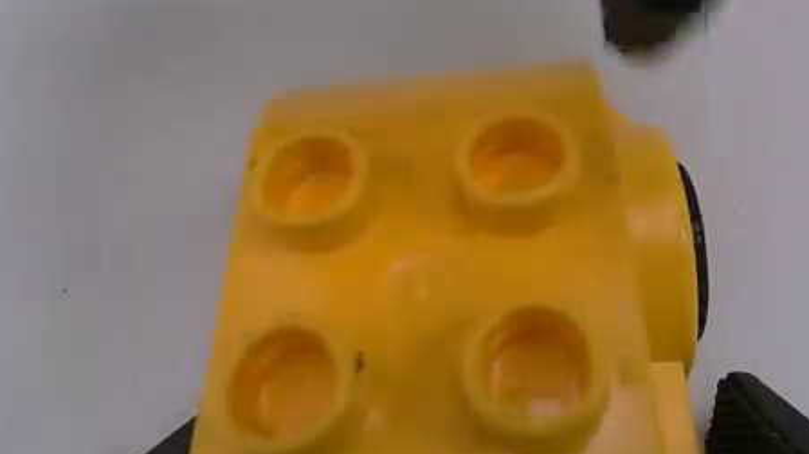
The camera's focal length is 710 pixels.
Prompt: State the lateral offset of the yellow block at pixel <411, 355> with respect to the gripper tips.
Response: 0.6cm to the left

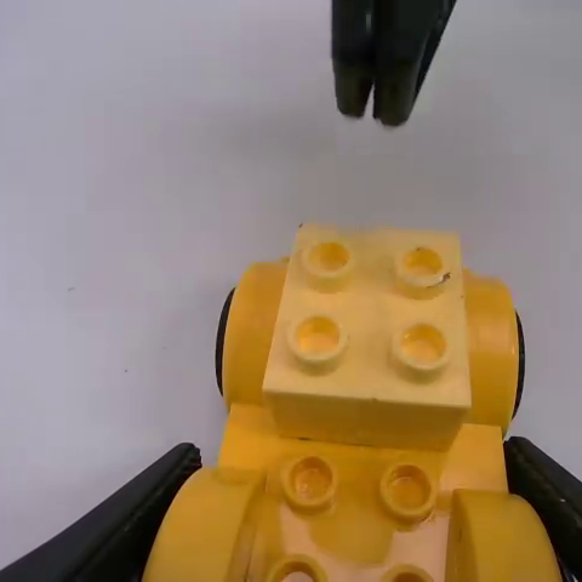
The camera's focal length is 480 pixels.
Prompt: State the lateral offset of the pale yellow block at pixel <367, 334> with respect to the gripper tips.
Response: 0.3cm to the right

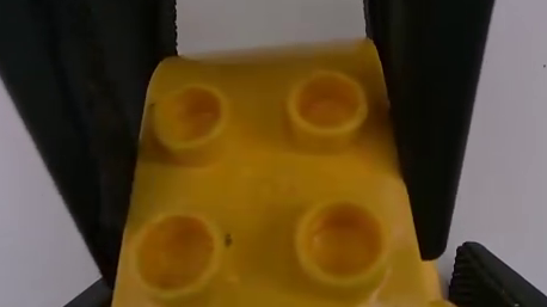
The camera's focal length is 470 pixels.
Prompt: State the lateral offset of the studded yellow assembly at pixel <272, 184> with respect to the gripper tips.
Response: 0.4cm to the left

